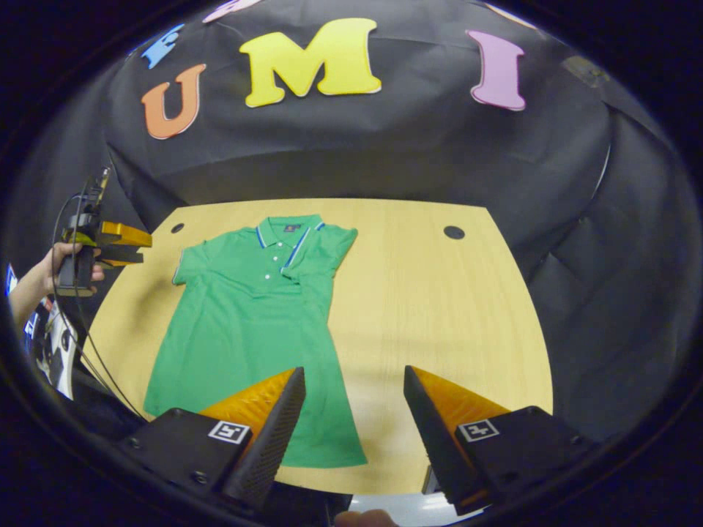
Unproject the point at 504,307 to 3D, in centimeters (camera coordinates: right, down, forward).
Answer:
(28.3, 8.9, 36.1)

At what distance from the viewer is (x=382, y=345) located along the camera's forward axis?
0.331 m

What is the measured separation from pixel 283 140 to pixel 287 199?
8.63 inches

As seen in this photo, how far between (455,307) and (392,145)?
0.450 meters

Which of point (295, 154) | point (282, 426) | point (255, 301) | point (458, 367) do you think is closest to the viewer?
point (282, 426)

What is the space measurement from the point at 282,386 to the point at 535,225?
83.1 centimetres

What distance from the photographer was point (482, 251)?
480mm

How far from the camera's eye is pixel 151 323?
0.349 m

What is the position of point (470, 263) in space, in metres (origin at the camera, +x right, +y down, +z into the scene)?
(0.252, 0.000, 0.453)

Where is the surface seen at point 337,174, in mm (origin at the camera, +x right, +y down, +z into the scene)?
(-38, -277, 602)

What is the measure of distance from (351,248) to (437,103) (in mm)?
446

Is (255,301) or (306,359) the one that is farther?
(255,301)

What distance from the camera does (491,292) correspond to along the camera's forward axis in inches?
15.38

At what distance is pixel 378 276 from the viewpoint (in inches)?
17.31

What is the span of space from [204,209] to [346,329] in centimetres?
70.1

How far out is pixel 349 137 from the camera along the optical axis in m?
0.506

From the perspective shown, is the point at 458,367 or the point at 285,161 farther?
the point at 285,161

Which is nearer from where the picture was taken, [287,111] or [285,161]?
[287,111]

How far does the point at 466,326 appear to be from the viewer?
34.1 centimetres

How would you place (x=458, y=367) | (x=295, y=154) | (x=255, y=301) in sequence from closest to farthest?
(x=458, y=367), (x=255, y=301), (x=295, y=154)

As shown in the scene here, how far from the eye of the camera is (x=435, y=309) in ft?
1.229

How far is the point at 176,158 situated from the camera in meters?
0.533

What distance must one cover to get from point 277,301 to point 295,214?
0.318 m
